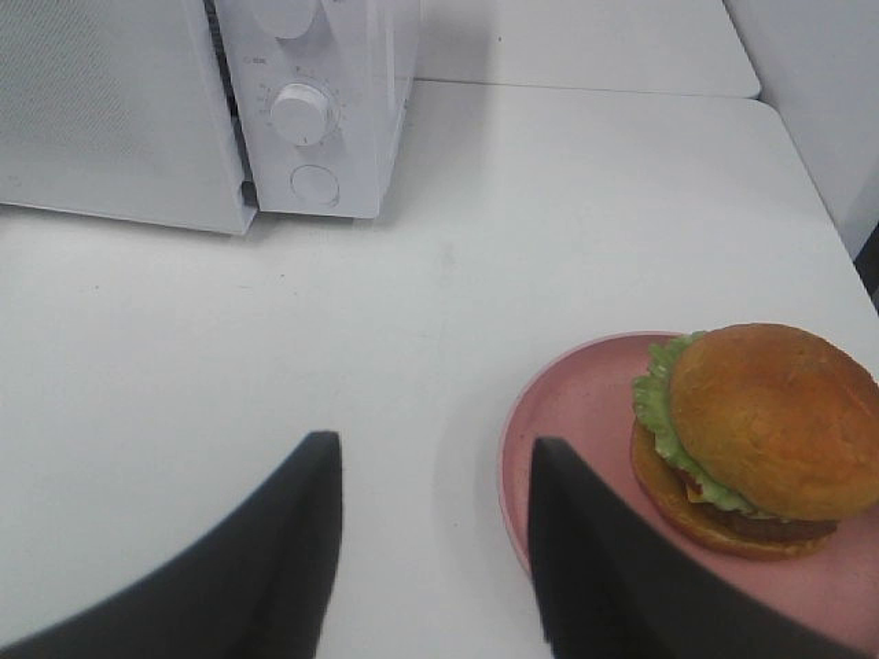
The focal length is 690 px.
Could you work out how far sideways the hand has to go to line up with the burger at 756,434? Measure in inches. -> right by 5.5
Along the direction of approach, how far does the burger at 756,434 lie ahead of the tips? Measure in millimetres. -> 155
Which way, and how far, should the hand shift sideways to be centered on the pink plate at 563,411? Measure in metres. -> right by 0.079
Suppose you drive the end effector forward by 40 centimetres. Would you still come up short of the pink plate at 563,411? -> No.
